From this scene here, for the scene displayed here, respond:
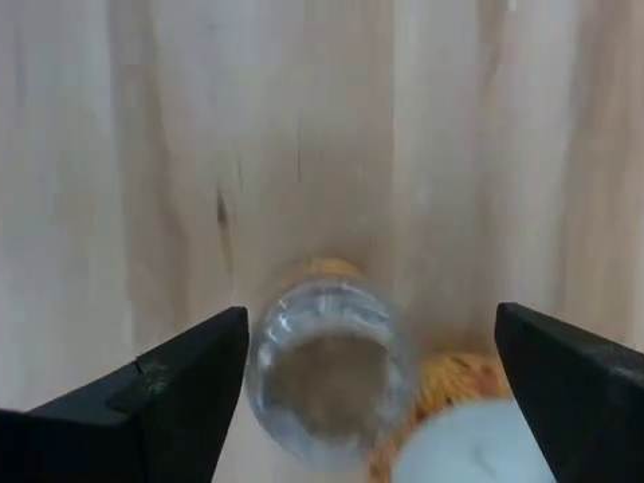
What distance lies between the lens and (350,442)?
92 millimetres

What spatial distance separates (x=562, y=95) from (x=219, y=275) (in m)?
0.126

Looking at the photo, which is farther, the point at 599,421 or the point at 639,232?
the point at 639,232

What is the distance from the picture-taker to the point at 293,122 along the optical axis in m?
0.135

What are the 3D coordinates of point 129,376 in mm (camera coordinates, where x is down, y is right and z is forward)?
(21, -30, 68)

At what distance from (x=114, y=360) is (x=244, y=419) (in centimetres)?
4.7

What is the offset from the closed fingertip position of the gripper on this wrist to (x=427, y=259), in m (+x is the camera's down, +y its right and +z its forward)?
(-0.014, 0.024, 0.036)

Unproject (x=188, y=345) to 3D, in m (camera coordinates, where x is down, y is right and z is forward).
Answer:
(0.019, -0.025, 0.080)

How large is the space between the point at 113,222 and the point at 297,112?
0.067 m

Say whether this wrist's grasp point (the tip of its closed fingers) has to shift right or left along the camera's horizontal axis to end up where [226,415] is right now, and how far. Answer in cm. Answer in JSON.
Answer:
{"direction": "left", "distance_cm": 3.2}

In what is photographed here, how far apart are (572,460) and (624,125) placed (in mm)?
117

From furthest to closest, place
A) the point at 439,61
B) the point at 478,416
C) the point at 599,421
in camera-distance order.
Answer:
the point at 439,61 → the point at 478,416 → the point at 599,421

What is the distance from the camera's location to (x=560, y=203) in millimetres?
145

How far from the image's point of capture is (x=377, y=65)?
0.441 feet

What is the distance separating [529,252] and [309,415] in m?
0.098

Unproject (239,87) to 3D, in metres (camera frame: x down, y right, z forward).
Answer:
(-0.047, -0.025, 0.132)

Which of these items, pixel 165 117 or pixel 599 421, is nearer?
pixel 599 421

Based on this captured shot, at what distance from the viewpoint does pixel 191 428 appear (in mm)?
74

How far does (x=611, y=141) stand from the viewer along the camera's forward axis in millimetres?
143

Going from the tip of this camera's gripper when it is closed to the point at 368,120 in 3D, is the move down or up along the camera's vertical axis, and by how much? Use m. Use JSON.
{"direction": "up", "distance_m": 0.058}

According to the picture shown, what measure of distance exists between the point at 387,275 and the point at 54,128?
4.43 inches

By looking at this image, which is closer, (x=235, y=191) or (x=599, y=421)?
(x=599, y=421)

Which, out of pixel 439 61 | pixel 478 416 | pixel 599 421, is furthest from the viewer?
pixel 439 61

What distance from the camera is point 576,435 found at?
7.6 centimetres

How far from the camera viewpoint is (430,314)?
0.148 meters

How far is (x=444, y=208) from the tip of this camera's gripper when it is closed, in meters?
0.054

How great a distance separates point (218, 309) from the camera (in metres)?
0.142
